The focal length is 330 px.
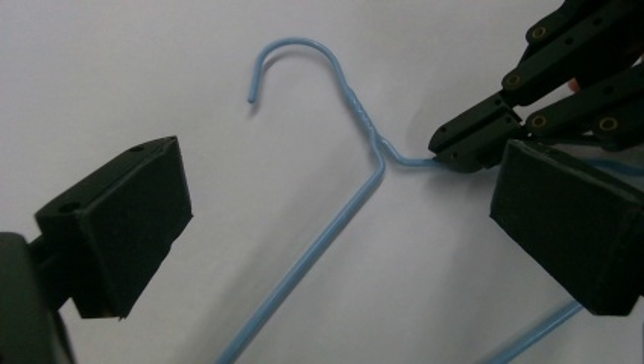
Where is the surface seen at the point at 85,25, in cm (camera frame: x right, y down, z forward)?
(-14.2, -9.5, 19.6)

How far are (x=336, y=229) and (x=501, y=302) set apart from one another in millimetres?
85

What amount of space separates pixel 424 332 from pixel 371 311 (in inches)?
0.98

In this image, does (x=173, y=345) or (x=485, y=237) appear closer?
(x=173, y=345)

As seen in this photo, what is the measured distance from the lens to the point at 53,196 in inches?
5.98

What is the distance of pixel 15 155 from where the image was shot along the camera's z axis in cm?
15.8

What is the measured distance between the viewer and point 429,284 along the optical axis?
0.15m

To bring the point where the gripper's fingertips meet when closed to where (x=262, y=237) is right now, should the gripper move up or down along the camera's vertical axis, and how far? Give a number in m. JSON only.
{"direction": "down", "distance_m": 0.030}

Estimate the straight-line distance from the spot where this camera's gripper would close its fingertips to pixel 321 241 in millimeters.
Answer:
59

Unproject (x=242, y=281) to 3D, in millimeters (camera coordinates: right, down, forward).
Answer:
(-35, 44, 145)

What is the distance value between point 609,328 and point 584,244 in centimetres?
13.2

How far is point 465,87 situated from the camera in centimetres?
20.8

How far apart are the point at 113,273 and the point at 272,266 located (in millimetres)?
90

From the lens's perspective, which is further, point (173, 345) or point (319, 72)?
point (319, 72)

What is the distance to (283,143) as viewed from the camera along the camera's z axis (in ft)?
0.58

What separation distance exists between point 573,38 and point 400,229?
111 mm

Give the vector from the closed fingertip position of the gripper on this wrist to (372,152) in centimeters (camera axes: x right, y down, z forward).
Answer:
(2.3, -1.2, 7.3)

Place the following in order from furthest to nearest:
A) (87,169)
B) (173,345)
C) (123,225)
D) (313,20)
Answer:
(313,20) > (87,169) > (173,345) > (123,225)

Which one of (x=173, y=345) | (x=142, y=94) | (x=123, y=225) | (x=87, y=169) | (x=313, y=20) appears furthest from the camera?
(x=313, y=20)

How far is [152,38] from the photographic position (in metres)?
0.20

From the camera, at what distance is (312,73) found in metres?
0.20

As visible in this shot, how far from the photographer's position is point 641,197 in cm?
5.8

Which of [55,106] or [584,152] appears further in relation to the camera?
[584,152]

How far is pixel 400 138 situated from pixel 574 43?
86 mm

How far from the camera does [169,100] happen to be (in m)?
0.18

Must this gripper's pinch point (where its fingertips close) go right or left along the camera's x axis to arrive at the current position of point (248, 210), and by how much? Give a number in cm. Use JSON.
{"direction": "left", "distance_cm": 4.0}

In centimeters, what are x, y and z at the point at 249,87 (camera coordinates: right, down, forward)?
(-4.2, -5.5, 19.0)
